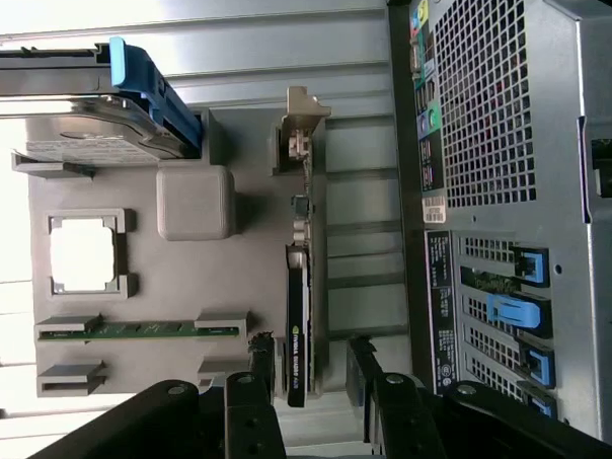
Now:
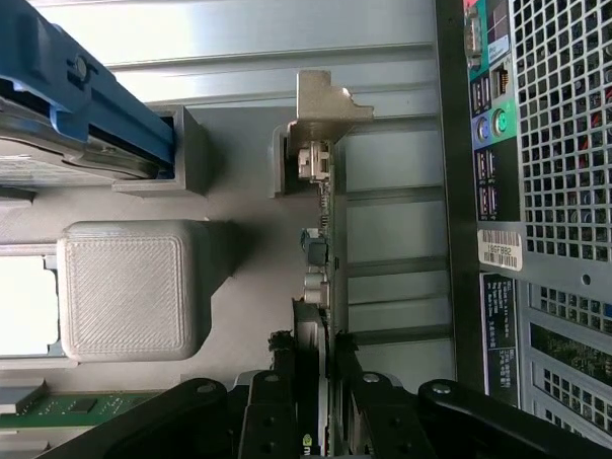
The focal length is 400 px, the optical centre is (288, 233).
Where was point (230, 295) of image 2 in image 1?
[238, 247]
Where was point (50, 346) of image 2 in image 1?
[107, 283]
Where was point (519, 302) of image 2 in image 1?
[453, 252]
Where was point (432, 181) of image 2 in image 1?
[390, 164]
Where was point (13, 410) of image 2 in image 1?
[82, 328]
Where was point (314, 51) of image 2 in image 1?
[302, 67]
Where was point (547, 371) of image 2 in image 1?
[470, 299]
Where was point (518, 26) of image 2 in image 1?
[438, 53]
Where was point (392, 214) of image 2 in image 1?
[361, 188]
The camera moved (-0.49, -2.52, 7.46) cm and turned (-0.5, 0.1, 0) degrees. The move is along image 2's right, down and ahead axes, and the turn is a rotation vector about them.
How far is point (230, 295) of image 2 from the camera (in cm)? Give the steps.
Same point in image 1: (238, 247)
Lens distortion: small
With the camera's turn undone = (238, 247) rotated by (0.5, -0.1, 0) degrees = (237, 244)
Shift in y = 244 - 295 = -51 px
Pixels from centre = 244 - 233 = 11 px
Depth = (focal length × move down - pixels from centre × move ahead) / shift = (400 × (-2.52) - 11 × 7.46) / (-51) = (-1008 - 82.06) / (-51) = -1090.06 / (-51) = 21.4 cm
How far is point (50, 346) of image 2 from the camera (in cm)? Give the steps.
Same point in image 1: (107, 283)
Lens distortion: small
With the camera's turn undone = (107, 283) rotated by (0.5, -0.1, 0) degrees = (106, 279)
Shift in y = 279 - 346 = -67 px
Pixels from centre = 279 - 233 = 46 px
Depth = (focal length × move down - pixels from centre × move ahead) / shift = (400 × (-2.52) - 46 × 7.46) / (-67) = (-1008 - 343.16) / (-67) = -1351.16 / (-67) = 20.2 cm
